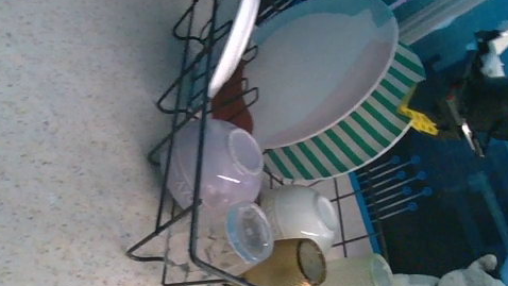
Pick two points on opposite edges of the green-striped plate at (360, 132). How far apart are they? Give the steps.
Actual span ≈ 21.1 cm
Edge pixels: (291, 180), (423, 72)
Span in pixels = √((423 − 291)² + (180 − 72)²) = 171 px
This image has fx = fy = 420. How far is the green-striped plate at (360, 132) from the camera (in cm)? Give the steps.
Depth = focal length × actual span ÷ span in pixels = 420 × 21.1 ÷ 171 = 51.8 cm
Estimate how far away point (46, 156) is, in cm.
34.0
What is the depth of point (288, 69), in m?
0.508
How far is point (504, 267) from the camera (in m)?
0.762
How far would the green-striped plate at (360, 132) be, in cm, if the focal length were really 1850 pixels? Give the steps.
Depth = focal length × actual span ÷ span in pixels = 1850 × 21.1 ÷ 171 = 228.3 cm
